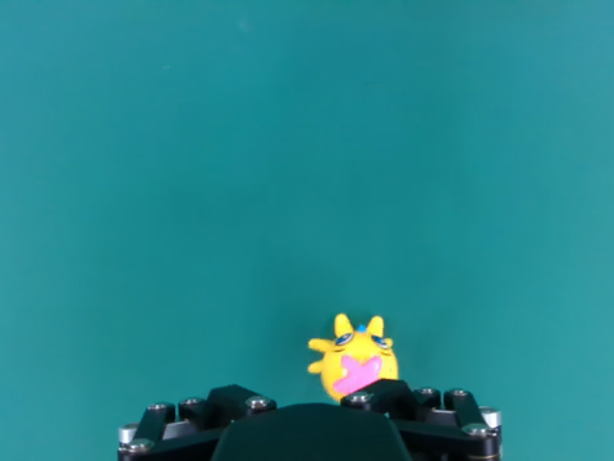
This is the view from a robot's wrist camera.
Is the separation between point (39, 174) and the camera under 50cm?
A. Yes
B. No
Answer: A.
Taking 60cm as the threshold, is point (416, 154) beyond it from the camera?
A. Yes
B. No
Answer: B.
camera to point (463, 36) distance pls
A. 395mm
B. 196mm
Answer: A.
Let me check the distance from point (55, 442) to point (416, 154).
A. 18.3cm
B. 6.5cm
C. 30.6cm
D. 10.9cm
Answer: C.
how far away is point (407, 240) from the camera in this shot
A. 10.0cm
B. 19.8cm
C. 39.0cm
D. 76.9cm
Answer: C.
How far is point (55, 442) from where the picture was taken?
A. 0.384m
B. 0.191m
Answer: A.
